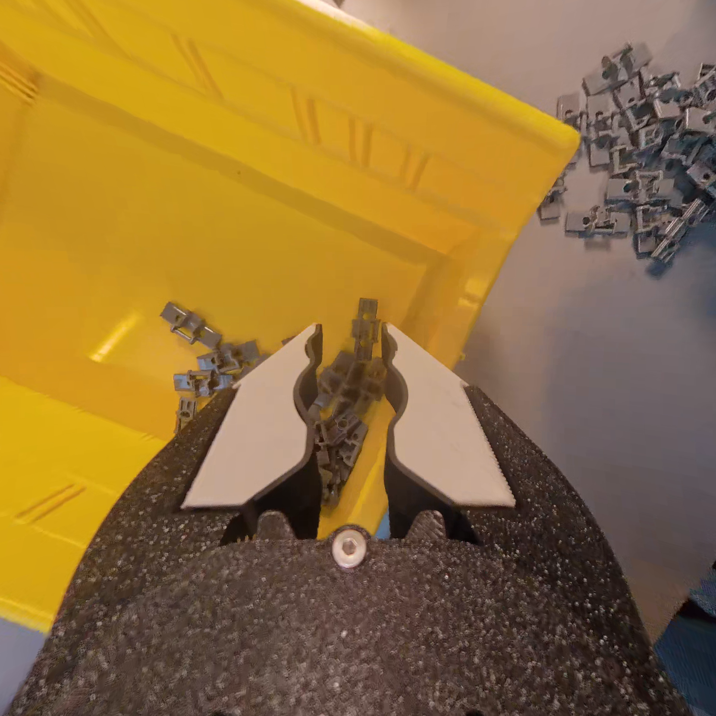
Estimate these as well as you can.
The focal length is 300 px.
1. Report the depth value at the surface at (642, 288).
190 millimetres
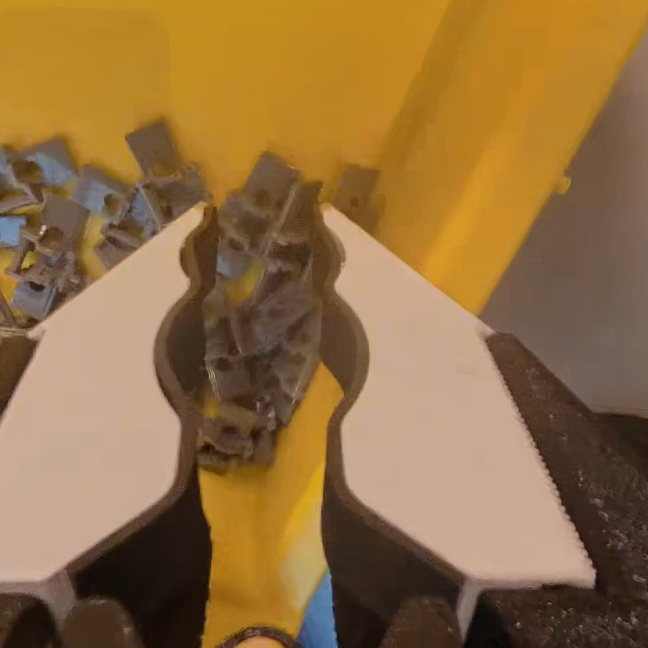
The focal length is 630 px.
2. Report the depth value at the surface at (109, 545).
66 millimetres
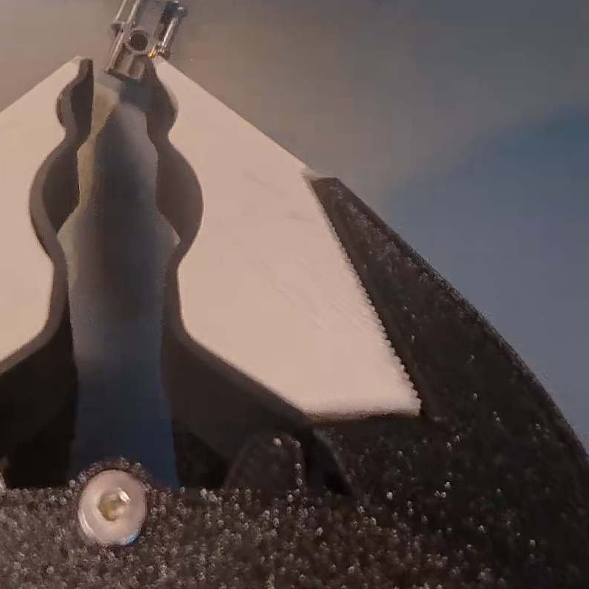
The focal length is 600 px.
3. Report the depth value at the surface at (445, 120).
186 millimetres
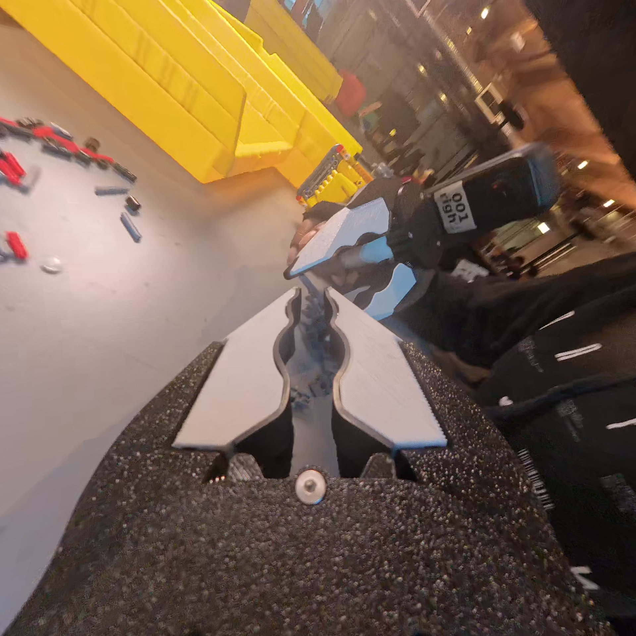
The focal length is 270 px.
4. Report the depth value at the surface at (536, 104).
4360 millimetres
